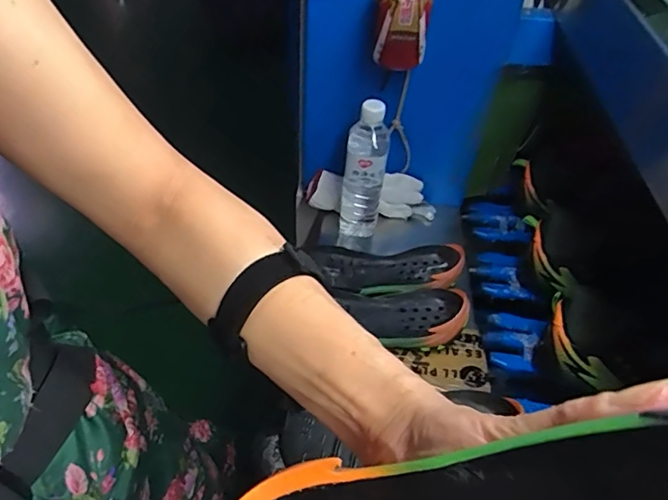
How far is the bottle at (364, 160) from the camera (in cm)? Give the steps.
Edge pixels: (375, 98), (353, 237)
True size ≈ 21.2 cm
Apparent size = √((375 - 353)² + (237 - 98)²) = 141 px
Focal length ≈ 520 px
Depth = focal length × true size / apparent size = 520 × 21.2 / 141 = 78.2 cm
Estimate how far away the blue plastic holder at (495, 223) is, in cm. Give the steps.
Edge pixels: (463, 222), (525, 222)
True size ≈ 11.1 cm
Apparent size = 525 - 463 = 62 px
Depth = focal length × true size / apparent size = 520 × 11.1 / 62 = 93.1 cm
